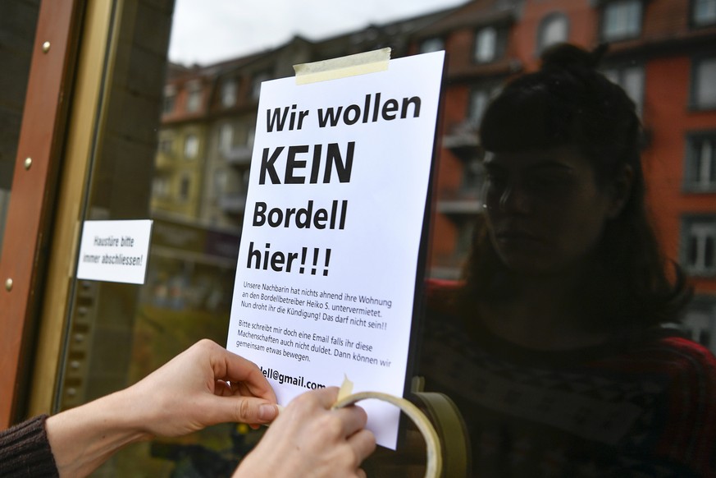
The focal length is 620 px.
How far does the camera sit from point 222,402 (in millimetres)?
641

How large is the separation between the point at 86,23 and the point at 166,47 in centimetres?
29

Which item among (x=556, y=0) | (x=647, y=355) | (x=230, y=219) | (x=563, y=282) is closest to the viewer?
(x=647, y=355)

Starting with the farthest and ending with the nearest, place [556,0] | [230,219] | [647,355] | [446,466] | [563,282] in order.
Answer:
1. [230,219]
2. [556,0]
3. [563,282]
4. [647,355]
5. [446,466]

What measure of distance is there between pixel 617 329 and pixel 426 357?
2.06 ft

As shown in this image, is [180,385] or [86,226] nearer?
[180,385]

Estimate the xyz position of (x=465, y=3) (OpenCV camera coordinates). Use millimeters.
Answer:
(456, -997, 2609)

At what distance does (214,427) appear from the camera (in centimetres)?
209

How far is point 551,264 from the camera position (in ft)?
6.30

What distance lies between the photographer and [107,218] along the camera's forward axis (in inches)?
43.3

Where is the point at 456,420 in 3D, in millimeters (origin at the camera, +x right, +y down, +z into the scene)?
(105, 194, 659)

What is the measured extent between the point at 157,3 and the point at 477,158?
1.62 m

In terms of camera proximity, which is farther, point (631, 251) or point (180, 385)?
point (631, 251)

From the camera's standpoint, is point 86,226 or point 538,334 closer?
point 86,226

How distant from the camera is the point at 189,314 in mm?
2650

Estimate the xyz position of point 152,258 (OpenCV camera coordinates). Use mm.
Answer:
(-736, 69, 2209)

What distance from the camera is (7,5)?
3.92 feet

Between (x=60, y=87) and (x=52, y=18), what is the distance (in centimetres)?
16

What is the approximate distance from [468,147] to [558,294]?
1.00 meters

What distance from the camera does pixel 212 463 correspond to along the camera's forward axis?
2.00 m

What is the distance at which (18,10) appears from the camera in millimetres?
1203

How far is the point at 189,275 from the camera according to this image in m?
2.79

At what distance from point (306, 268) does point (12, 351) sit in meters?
0.73
